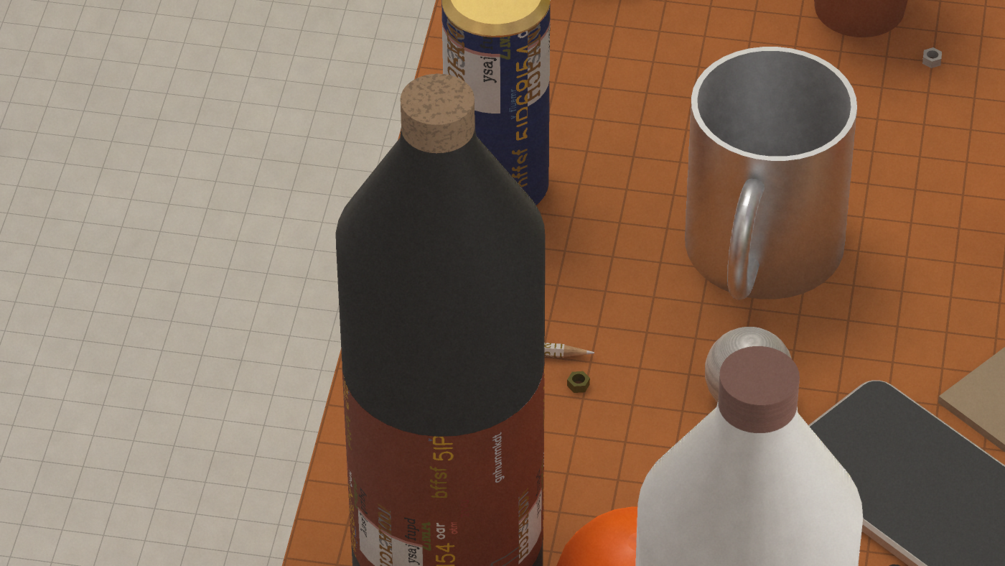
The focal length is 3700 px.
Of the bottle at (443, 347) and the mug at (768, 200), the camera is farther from the mug.
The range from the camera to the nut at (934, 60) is 1.96 m.
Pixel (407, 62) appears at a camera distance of 2.98 m.
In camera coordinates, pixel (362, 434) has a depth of 1.60 m.
